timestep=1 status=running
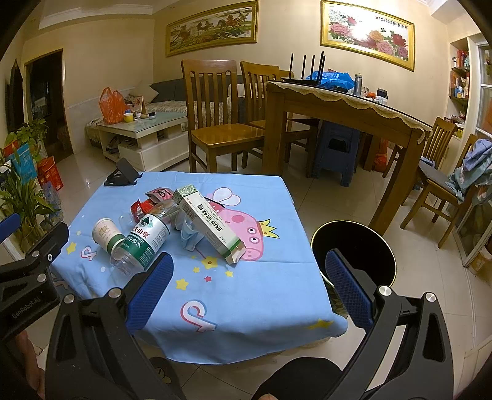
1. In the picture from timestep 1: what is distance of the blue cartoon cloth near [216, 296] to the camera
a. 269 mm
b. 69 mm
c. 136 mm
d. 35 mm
a.
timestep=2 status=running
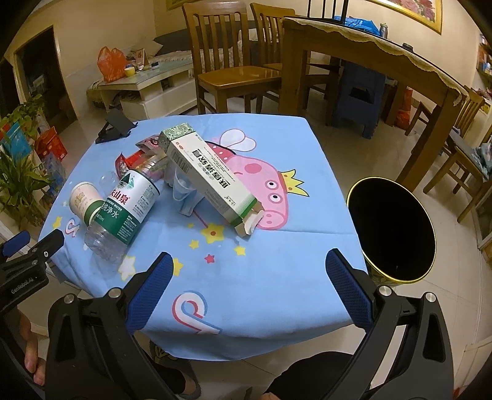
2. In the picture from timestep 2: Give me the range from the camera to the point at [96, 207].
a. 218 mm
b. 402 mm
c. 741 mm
a.
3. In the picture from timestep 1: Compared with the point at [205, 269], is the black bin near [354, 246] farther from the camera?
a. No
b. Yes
b.
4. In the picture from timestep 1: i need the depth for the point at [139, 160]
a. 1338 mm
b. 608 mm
a.
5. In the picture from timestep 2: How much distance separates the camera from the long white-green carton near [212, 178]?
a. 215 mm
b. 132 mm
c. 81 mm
a.
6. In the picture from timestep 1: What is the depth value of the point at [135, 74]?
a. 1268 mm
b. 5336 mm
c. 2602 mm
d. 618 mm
c.
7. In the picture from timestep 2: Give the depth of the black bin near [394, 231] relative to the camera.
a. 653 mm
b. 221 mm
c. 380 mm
c.
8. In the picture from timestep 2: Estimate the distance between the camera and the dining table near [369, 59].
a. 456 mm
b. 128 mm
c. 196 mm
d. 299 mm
a.
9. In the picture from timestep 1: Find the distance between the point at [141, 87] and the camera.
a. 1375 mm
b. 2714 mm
b.
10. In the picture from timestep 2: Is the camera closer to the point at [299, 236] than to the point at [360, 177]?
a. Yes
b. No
a.
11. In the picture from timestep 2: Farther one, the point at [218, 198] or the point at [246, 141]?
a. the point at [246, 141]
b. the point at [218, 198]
a.
